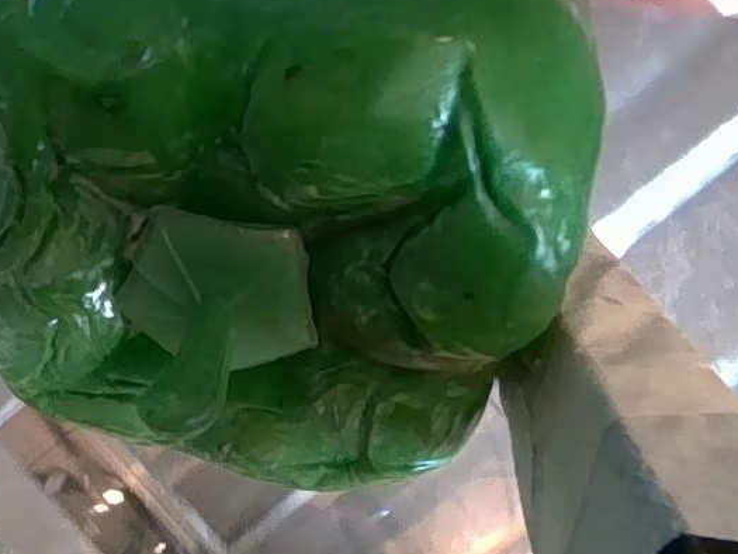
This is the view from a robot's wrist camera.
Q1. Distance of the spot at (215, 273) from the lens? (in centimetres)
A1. about 9.1 cm

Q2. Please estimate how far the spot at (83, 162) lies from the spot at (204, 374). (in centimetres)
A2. about 2.6 cm

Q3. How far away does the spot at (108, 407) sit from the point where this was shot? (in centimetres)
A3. about 10.0 cm

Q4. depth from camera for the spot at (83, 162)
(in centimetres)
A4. about 8.4 cm

